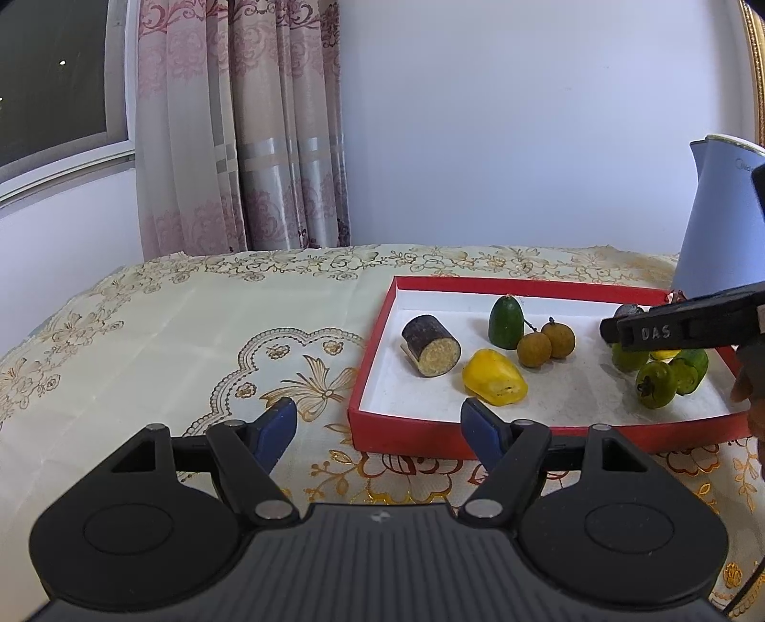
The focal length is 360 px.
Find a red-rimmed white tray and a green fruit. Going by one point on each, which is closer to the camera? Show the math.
Red-rimmed white tray: pixel (593, 387), depth ≈ 23.1 cm
Green fruit: pixel (506, 320), depth ≈ 27.0 cm
Depths: 23.1 < 27.0
Closer: red-rimmed white tray
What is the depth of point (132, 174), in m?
0.685
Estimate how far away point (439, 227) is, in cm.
113.0
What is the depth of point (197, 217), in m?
0.681
